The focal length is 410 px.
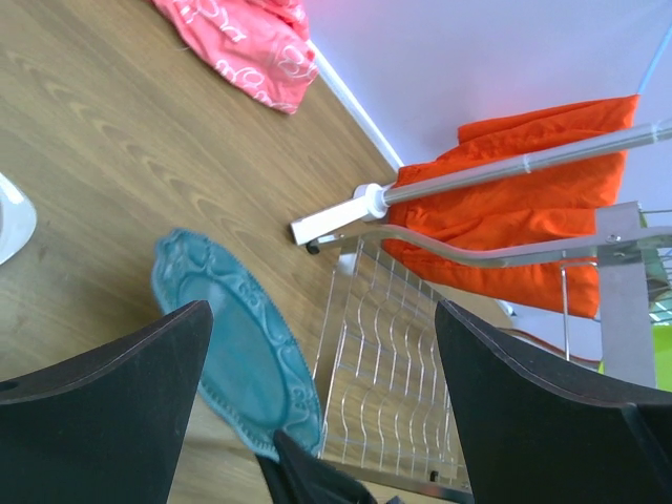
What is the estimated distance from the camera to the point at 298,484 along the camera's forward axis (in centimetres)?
24.2

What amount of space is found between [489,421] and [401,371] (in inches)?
23.50

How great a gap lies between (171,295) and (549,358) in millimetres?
225

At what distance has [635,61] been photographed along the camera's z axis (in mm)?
523

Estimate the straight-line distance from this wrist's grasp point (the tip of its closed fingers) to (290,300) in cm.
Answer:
38.3

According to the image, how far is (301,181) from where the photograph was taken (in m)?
0.573

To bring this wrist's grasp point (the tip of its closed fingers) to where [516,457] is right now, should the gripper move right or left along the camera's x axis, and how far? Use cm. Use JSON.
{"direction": "right", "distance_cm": 4.2}

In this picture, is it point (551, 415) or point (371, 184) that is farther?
point (371, 184)

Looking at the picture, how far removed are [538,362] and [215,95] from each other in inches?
19.39

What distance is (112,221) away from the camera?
38.2 centimetres

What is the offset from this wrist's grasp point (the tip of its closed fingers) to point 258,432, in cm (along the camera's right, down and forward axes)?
(-4.4, 9.1, 10.7)

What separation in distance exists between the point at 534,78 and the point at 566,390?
0.627m

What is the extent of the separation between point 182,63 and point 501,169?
0.399m

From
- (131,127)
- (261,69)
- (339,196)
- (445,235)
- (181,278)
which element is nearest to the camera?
(181,278)

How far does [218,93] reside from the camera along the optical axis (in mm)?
491

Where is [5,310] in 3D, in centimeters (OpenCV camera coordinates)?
(-25.8, 4.1, 31.5)

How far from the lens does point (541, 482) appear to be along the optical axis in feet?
0.239

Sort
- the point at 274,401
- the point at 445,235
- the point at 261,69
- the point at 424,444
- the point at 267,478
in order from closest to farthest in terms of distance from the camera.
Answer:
the point at 267,478 < the point at 274,401 < the point at 261,69 < the point at 445,235 < the point at 424,444

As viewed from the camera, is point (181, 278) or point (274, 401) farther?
point (274, 401)

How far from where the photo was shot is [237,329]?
32.8cm

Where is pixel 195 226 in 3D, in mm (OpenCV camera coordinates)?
(-155, -33, 444)

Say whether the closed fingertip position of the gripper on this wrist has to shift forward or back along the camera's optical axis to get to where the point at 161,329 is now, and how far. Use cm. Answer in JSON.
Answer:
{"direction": "back", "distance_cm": 3.8}

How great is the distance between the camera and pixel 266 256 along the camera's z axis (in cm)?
50.8

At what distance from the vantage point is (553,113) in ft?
1.741

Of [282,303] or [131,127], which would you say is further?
[282,303]

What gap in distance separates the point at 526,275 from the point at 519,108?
0.906ft

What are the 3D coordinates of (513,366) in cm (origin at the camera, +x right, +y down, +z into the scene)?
(3.6, 2.3, 8.5)
